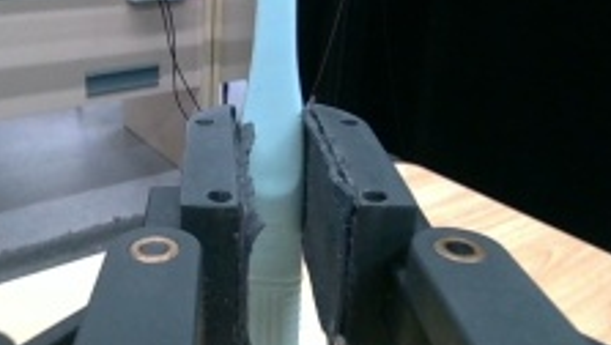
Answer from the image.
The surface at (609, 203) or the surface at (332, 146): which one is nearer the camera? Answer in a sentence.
Between the surface at (609, 203) and the surface at (332, 146), the one closer to the camera is the surface at (332, 146).
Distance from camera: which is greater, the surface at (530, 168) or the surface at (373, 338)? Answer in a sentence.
Looking at the surface at (530, 168) and the surface at (373, 338), the one further back is the surface at (530, 168).
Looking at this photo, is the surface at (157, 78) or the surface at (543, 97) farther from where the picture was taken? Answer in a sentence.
Depth comparison of the surface at (157, 78) and the surface at (543, 97): the farther is the surface at (157, 78).
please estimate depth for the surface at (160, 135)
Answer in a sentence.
In this image, the depth of the surface at (160, 135) is roughly 2.06 meters.
